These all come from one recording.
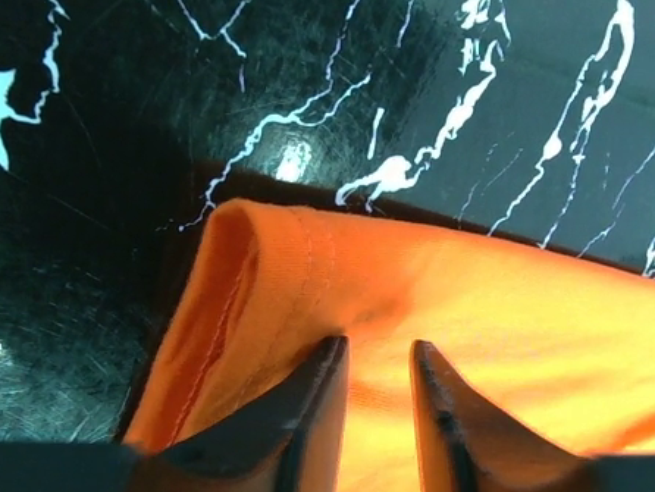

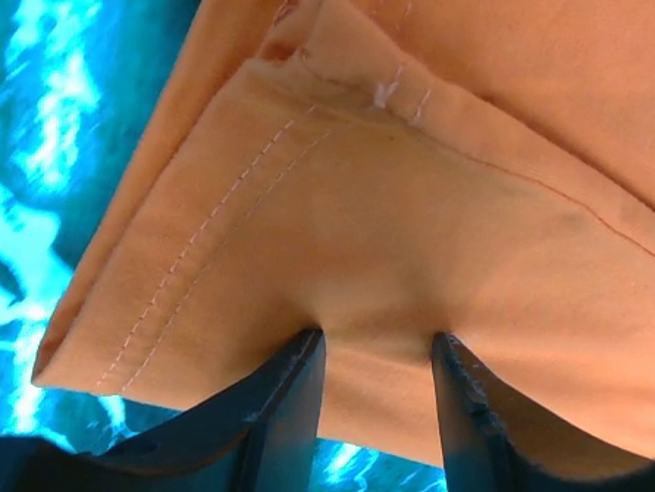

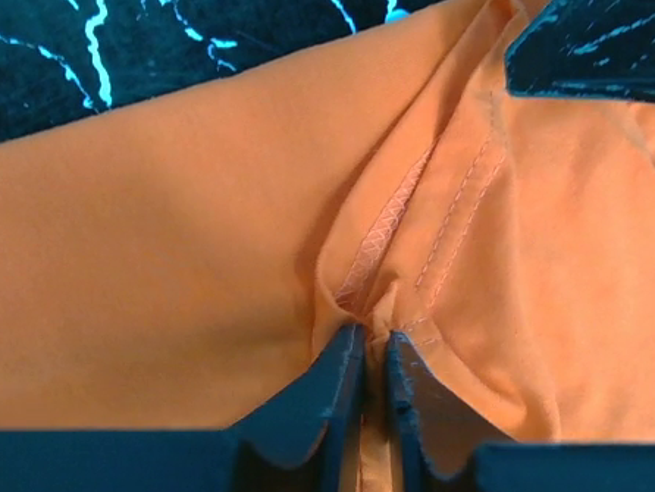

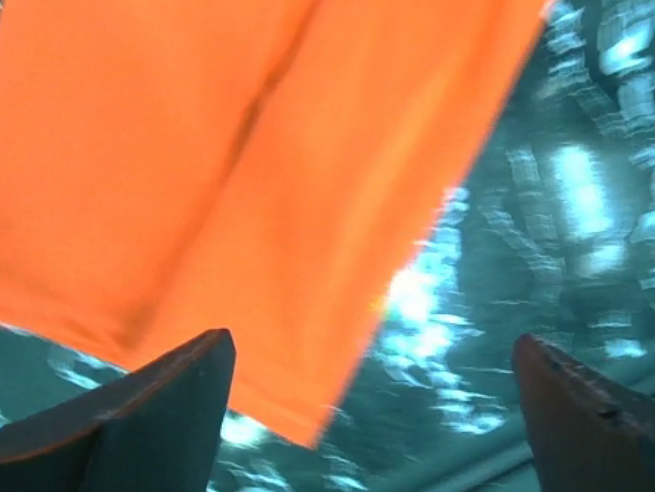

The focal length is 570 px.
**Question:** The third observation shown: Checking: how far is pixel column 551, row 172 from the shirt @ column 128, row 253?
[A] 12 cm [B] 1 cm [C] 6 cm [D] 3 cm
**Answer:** [A] 12 cm

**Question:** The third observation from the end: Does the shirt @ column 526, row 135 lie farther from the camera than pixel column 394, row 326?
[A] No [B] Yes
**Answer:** [A] No

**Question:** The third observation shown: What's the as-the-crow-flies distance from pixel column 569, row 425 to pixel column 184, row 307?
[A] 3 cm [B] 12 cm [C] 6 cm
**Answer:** [B] 12 cm

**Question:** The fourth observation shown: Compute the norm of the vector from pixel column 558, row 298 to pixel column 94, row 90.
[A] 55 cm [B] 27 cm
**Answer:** [B] 27 cm

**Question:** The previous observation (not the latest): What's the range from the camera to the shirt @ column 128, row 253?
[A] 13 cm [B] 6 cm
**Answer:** [A] 13 cm

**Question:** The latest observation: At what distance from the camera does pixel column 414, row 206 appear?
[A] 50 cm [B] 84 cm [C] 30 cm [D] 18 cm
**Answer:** [C] 30 cm

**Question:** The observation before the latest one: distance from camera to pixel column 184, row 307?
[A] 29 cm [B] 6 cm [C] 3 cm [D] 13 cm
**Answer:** [D] 13 cm

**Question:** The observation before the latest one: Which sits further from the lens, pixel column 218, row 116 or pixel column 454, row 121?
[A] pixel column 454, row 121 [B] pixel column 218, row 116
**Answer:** [A] pixel column 454, row 121

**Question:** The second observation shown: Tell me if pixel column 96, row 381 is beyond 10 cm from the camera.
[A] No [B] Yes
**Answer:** [B] Yes

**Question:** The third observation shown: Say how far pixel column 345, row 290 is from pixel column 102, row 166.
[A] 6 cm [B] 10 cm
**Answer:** [A] 6 cm

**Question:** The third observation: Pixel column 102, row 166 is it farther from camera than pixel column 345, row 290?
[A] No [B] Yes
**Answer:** [A] No

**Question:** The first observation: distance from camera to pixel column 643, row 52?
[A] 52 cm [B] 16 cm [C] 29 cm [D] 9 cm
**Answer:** [B] 16 cm

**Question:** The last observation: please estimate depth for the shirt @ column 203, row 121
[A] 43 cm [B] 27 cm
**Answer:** [B] 27 cm

